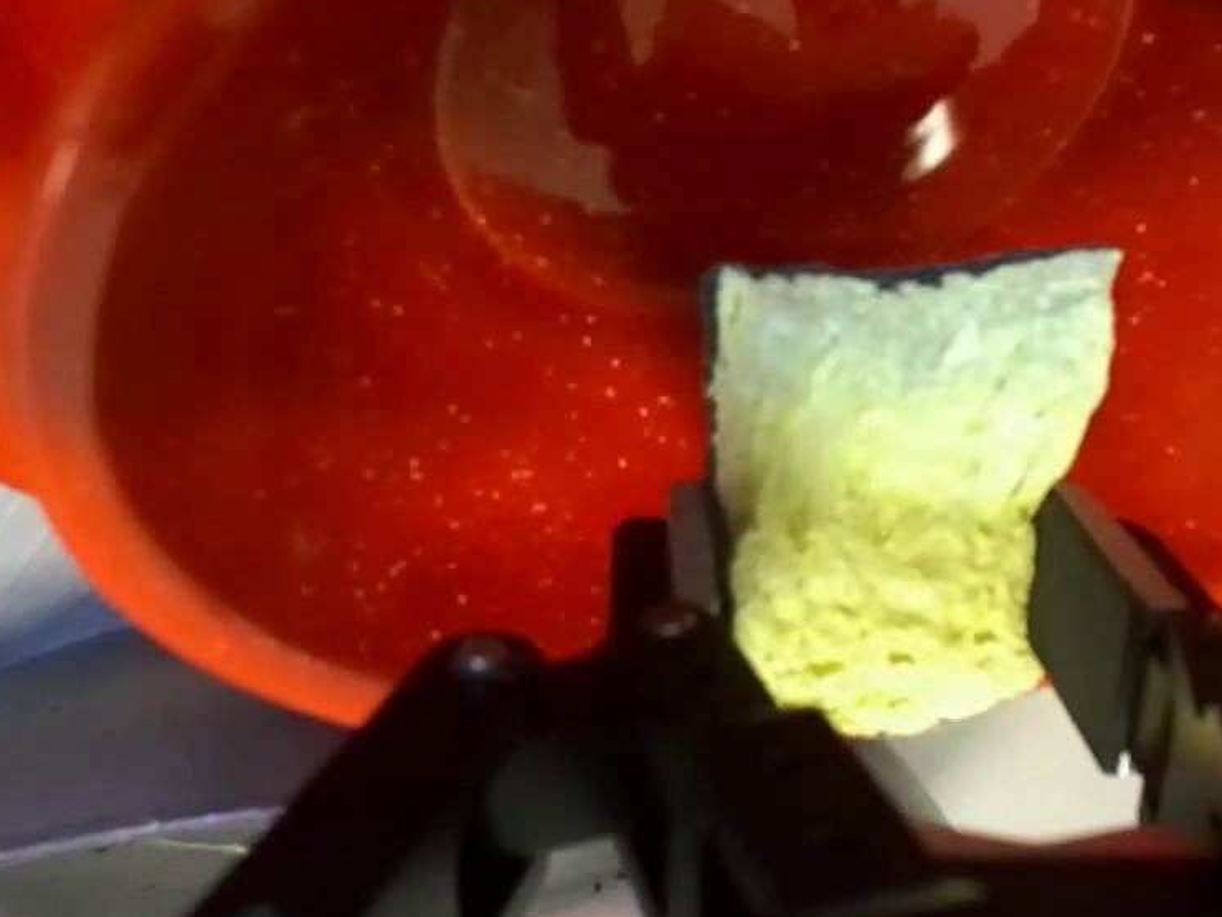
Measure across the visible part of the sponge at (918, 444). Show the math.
Physical size ≈ 6.3 cm
Edge pixels: (910, 276), (933, 728)
Apparent size = √((933 − 910)² + (728 − 276)²) = 453 px
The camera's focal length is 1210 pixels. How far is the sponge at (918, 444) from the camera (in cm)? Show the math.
Depth = focal length × physical size / apparent size = 1210 × 6.3 / 453 = 16.8 cm
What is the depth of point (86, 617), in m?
0.23
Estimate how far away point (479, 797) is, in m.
0.10
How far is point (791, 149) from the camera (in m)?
0.18
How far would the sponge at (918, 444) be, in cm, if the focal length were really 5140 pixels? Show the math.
Depth = focal length × physical size / apparent size = 5140 × 6.3 / 453 = 71.5 cm
